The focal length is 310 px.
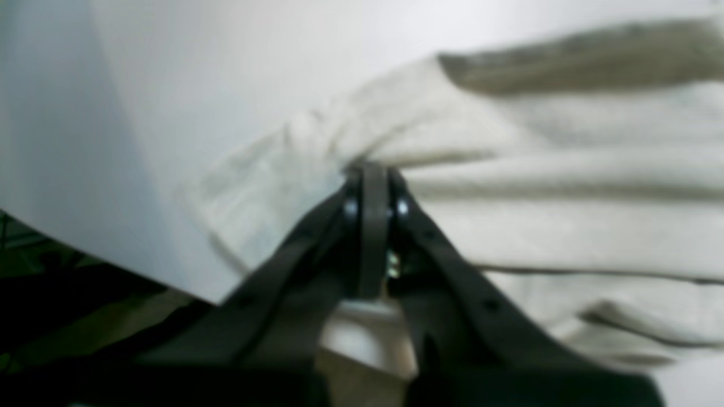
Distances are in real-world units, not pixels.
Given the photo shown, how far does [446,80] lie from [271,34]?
6.9 cm

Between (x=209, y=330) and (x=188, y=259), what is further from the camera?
(x=188, y=259)

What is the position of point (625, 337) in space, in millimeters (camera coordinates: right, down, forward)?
(97, 49, 114)

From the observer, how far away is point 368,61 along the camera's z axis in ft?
0.37

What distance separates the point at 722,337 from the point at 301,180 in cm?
16.5

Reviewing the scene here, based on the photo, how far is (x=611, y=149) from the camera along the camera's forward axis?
107mm

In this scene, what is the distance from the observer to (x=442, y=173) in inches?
4.57

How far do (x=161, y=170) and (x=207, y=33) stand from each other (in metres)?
0.06

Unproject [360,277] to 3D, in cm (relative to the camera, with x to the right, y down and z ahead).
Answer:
(-0.2, 2.3, 10.0)

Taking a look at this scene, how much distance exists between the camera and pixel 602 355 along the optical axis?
11.4 centimetres

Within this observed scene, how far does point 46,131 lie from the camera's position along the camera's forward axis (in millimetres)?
134

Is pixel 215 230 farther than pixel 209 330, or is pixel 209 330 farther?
pixel 215 230

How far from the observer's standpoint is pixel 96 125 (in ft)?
0.43

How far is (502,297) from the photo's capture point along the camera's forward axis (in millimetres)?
65

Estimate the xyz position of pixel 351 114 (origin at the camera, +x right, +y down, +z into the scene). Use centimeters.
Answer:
(-0.6, -3.5, 11.7)

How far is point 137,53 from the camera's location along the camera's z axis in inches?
4.92

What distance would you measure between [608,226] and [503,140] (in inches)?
1.96

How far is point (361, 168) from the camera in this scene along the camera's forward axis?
0.386ft

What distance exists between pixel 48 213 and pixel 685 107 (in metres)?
0.26

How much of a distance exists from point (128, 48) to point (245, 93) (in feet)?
0.18
